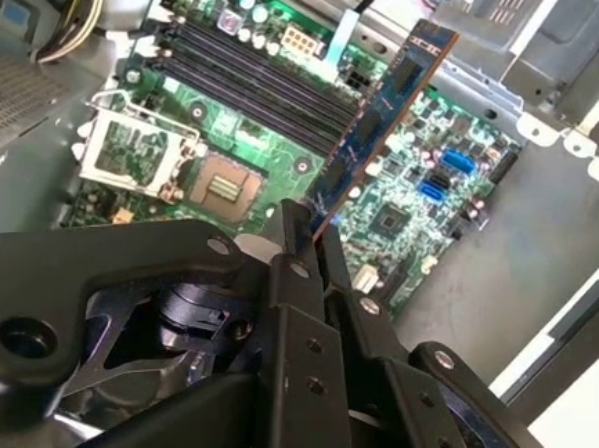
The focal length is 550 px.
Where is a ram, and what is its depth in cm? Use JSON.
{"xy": [389, 109], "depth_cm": 14.2}
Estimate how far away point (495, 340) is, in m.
0.303
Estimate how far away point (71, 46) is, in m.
0.315
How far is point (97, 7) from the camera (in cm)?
31.5
